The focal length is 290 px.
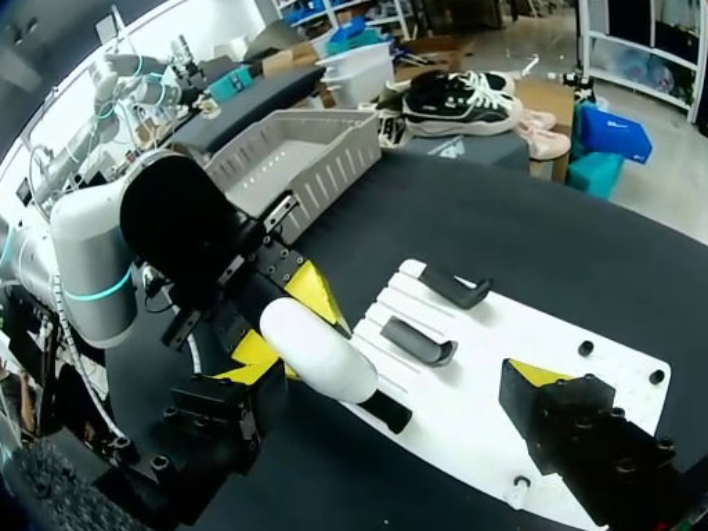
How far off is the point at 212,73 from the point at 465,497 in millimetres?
4654

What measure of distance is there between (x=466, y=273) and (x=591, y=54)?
3107mm

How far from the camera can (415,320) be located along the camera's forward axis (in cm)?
26.3

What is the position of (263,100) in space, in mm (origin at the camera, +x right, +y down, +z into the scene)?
(-430, -727, 1115)

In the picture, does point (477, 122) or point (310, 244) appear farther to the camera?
point (477, 122)

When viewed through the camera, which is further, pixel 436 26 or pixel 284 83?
pixel 436 26

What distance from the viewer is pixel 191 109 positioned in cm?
111.9

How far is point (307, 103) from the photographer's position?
1258 millimetres

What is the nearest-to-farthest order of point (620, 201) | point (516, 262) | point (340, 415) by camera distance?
point (340, 415), point (516, 262), point (620, 201)

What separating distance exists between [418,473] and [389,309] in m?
0.158

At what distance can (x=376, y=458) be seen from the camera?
0.207 meters

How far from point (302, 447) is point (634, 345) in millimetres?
321

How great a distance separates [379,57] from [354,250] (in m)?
1.653

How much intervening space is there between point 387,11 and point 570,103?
2.926 m

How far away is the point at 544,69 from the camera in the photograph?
193.4cm

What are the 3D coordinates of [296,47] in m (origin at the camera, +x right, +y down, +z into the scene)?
(-0.498, -1.622, 1.728)

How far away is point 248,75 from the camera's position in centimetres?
159.7

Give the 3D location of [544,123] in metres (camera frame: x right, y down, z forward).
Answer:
(0.566, -0.437, 0.673)

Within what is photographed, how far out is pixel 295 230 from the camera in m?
0.400

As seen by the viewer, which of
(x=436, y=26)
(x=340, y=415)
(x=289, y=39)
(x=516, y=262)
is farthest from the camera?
(x=289, y=39)

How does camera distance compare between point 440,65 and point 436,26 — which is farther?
point 436,26

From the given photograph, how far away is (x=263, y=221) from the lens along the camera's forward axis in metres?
0.182

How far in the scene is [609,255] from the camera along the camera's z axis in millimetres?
218
